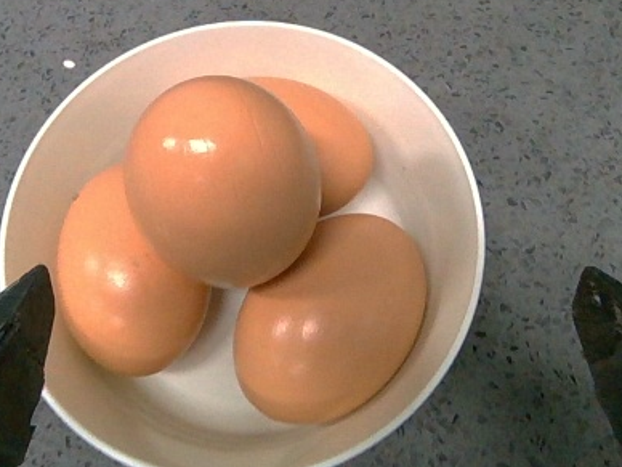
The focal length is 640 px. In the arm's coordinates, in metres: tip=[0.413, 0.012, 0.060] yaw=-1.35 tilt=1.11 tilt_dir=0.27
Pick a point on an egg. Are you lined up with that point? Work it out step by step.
Egg: at (324, 332)
Where the gripper would land if lowered vertically: (307, 365)
Error right in the image: about 0.005 m
Error up in the image: about 0.007 m
Image right, in the arm's axes = (cos(yaw), sin(yaw)) = (cos(-1.35), sin(-1.35)) = (0.219, -0.976)
Image up, in the arm's axes = (-sin(yaw), cos(yaw)) = (0.976, 0.219)
Move = error right * image right + error up * image up = 0.005 * (0.219, -0.976) + 0.007 * (0.976, 0.219) = (0.008, -0.003) m
New position = tip + move = (0.413, 0.012) + (0.008, -0.003) = (0.421, 0.009) m
Length of the move = sqrt(0.008^2 + (-0.003)^2) = 0.009 m
Lined up (within 0.02 m)? 0.009 < 0.02, so yes
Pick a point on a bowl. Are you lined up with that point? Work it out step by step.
Bowl: at (181, 426)
Where the gripper would land if lowered vertically: (307, 365)
Error right in the image: about -0.033 m
Error up in the image: about -0.008 m
Image right, in the arm's axes = (cos(yaw), sin(yaw)) = (cos(-1.35), sin(-1.35)) = (0.219, -0.976)
Image up, in the arm's axes = (-sin(yaw), cos(yaw)) = (0.976, 0.219)
Move = error right * image right + error up * image up = -0.033 * (0.219, -0.976) + (-0.008) * (0.976, 0.219) = (-0.015, 0.030) m
New position = tip + move = (0.413, 0.012) + (-0.015, 0.030) = (0.398, 0.042) m
Length of the move = sqrt((-0.015)^2 + 0.030^2) = 0.034 m
Lined up (within 0.02 m)? 0.034 >= 0.02, so no
